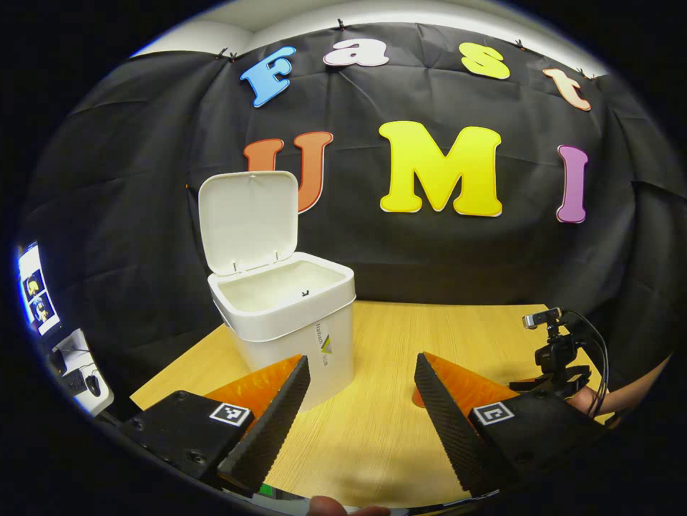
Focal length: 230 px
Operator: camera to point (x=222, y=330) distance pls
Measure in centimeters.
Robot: Point (x=222, y=330) sits about 60.5 centimeters away.
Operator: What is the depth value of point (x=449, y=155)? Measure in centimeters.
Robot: It's roughly 51.2 centimeters from the lens.
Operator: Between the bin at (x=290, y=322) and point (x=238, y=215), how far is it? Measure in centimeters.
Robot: My estimate is 22.7 centimeters.
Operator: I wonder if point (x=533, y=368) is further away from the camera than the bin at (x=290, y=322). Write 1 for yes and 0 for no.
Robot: 1
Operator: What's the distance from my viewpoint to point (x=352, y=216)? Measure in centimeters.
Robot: I'd estimate 64.0 centimeters.
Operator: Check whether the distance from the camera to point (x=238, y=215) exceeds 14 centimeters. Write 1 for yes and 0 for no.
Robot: 1
